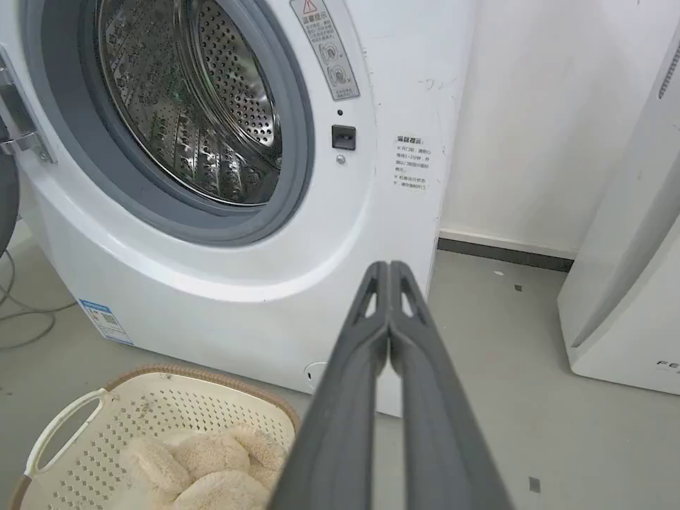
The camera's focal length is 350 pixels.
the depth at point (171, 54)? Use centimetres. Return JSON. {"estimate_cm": 52.4}
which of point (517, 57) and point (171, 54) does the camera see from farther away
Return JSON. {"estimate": "point (517, 57)"}
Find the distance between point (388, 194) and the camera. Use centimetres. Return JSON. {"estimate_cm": 32.6}
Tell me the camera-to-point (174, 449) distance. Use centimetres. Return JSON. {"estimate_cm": 49.3}
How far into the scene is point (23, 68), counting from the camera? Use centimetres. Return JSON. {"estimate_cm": 41.4}
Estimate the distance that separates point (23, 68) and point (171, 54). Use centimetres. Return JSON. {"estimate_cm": 17.7}
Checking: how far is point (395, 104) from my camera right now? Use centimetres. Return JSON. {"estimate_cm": 27.6}
